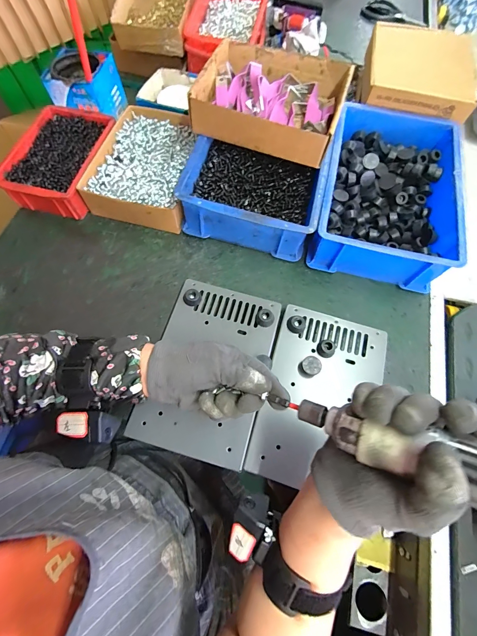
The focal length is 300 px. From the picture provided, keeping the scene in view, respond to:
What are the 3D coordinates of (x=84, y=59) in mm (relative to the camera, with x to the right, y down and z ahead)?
(-267, -446, 514)

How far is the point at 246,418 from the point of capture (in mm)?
372

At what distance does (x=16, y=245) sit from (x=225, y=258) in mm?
340

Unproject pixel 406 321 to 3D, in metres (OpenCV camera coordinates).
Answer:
(0.257, 0.005, 0.454)

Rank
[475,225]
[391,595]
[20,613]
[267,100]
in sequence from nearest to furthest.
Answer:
[20,613], [391,595], [267,100], [475,225]

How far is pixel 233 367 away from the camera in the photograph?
0.902ft

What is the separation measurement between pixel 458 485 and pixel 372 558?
333 mm

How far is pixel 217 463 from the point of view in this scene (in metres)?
0.353

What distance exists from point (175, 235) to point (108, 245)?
0.361 ft

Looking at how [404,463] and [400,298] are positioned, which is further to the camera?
[400,298]

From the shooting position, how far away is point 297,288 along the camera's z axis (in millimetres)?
467

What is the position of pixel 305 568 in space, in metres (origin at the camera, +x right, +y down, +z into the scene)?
(0.055, 0.204, 0.243)

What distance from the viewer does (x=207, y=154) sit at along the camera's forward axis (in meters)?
0.492

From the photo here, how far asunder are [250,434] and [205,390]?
117 millimetres

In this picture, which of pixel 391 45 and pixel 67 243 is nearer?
pixel 67 243

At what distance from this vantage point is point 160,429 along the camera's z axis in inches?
14.41

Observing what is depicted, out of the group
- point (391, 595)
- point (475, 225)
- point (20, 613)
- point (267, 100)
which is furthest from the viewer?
point (475, 225)

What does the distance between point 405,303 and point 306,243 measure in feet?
0.595

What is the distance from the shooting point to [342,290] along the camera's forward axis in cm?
47.0

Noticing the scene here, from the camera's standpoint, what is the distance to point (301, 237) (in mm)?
434

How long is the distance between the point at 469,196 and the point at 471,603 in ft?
2.044

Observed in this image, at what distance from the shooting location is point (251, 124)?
16.75 inches

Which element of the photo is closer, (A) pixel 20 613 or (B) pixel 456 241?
(A) pixel 20 613
